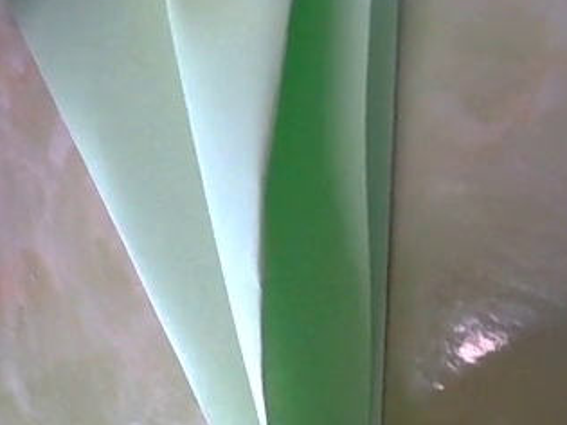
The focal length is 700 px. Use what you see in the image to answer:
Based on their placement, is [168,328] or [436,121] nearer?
[436,121]

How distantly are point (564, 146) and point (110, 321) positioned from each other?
0.098 meters

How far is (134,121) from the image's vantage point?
11.7 cm

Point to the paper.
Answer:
[220,130]

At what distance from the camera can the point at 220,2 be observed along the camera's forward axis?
0.091 metres

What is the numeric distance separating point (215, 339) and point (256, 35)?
0.048m

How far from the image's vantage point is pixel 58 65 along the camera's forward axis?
0.432 feet

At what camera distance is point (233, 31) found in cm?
9.0

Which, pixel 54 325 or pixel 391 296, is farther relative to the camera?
pixel 54 325

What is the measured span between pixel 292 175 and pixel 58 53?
2.57 inches

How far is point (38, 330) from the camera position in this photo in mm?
166

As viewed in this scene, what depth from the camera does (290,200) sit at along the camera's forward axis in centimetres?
8.9

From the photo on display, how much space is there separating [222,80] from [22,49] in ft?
0.240

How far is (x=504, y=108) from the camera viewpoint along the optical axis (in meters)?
0.067

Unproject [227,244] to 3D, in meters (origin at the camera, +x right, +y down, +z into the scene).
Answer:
(-0.008, 0.005, 0.101)

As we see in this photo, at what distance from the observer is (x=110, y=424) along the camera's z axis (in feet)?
0.473

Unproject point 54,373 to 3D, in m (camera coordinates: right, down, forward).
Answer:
(-0.054, 0.038, 0.163)
